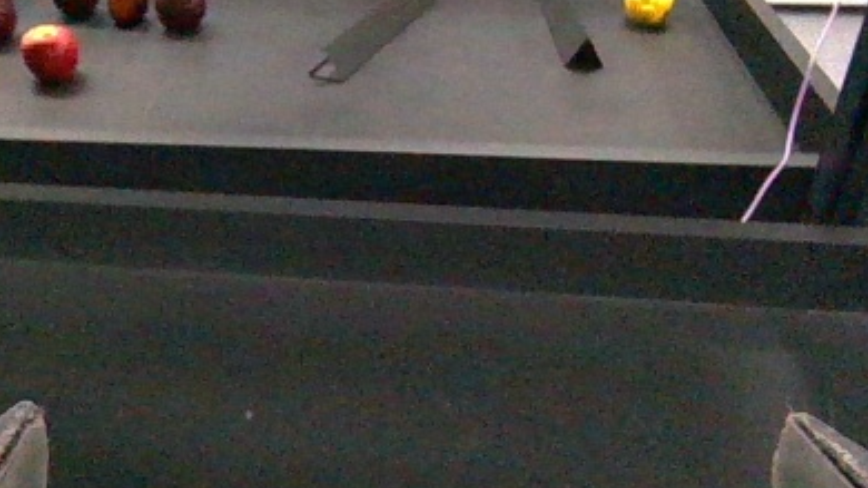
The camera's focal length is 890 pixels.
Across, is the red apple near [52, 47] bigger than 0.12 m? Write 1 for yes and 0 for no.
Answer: 0
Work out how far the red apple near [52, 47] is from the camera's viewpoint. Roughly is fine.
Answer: 108 cm
